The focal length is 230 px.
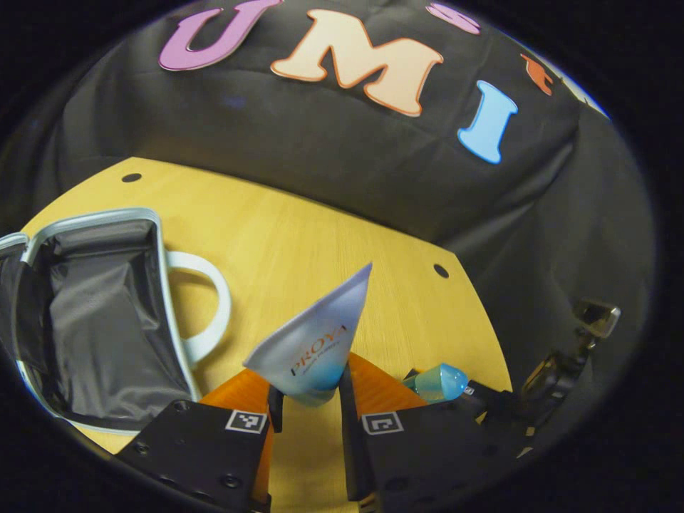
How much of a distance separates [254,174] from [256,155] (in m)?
0.06

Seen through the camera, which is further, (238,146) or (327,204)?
(327,204)

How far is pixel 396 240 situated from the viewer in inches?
22.81

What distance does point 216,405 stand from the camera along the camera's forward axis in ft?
0.21

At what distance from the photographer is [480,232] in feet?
2.00

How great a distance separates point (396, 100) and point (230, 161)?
1.374 ft

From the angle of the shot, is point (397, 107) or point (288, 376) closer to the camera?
point (288, 376)

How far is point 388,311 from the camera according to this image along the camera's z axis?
0.37m

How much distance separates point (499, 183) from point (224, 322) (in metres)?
0.69

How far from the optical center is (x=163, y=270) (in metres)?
0.18

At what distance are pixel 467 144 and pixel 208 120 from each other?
2.013 ft

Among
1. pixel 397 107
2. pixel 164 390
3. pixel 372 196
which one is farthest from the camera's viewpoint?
pixel 372 196

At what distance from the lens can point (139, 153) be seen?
40.4 cm

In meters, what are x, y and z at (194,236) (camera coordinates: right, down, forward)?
(-0.241, -0.039, 0.319)

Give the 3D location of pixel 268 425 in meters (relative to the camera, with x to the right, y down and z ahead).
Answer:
(-0.024, 0.070, 0.058)

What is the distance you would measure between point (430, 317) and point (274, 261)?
12.08 inches

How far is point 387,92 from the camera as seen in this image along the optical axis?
1.148ft

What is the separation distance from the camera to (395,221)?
59.1cm

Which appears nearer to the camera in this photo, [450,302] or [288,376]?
[288,376]

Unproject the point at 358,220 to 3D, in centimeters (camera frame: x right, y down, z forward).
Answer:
(4.3, -10.5, 58.2)

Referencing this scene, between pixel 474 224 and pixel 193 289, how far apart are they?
0.69m

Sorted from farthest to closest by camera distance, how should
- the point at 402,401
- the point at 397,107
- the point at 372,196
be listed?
1. the point at 372,196
2. the point at 397,107
3. the point at 402,401

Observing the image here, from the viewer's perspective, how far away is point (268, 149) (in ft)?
1.48
